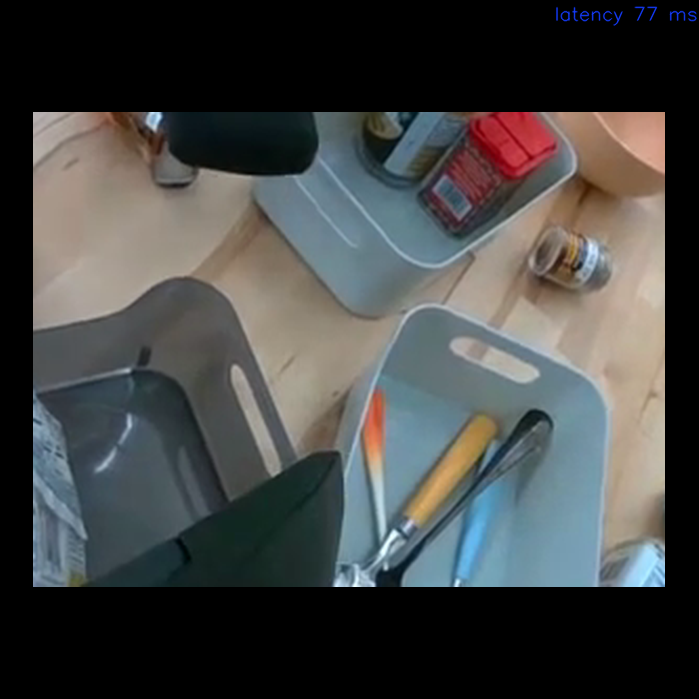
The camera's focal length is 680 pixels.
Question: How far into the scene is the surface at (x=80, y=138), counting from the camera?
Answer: About 420 millimeters

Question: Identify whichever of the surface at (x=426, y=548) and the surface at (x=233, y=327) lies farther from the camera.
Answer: The surface at (x=426, y=548)

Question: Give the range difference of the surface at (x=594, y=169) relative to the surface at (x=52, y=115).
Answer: About 131 millimeters

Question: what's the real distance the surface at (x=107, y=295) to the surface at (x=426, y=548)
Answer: About 220 millimeters

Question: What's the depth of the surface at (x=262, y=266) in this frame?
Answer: About 430 millimeters

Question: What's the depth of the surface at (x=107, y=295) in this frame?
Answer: About 387 millimeters

